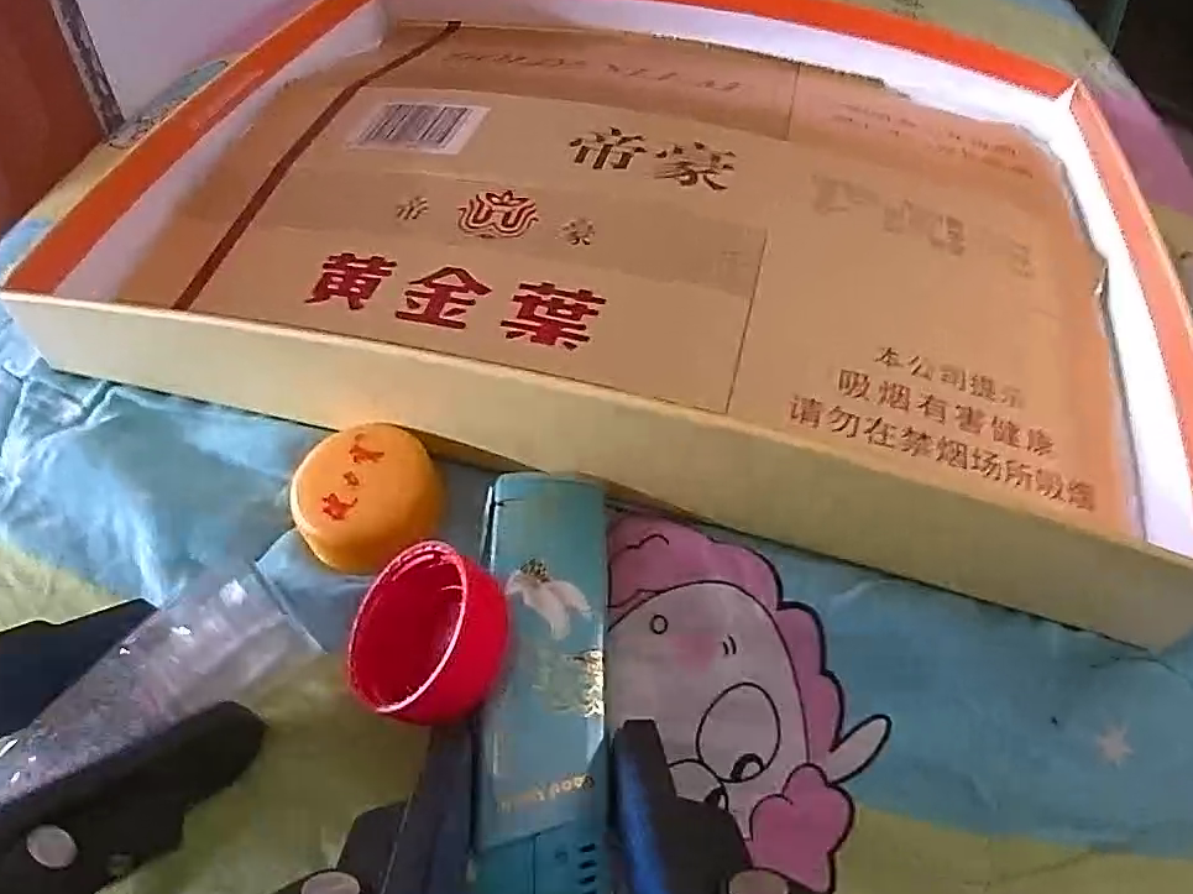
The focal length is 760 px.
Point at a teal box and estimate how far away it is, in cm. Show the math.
Position in the image: (544, 787)
Endpoints: (487, 701), (603, 701)
Size in the image = 603 − 487 = 116 px
True size ≈ 1.9 cm
Depth = focal length × true size ÷ size in the image = 760 × 1.9 ÷ 116 = 12.4 cm
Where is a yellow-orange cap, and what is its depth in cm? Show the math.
Position in the image: (366, 496)
Endpoints: (302, 536), (428, 455)
Size in the image = √((428 − 302)² + (536 − 455)²) = 150 px
True size ≈ 2.9 cm
Depth = focal length × true size ÷ size in the image = 760 × 2.9 ÷ 150 = 14.7 cm
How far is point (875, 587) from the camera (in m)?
0.13
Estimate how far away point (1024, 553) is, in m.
0.12
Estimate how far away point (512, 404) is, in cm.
13.2
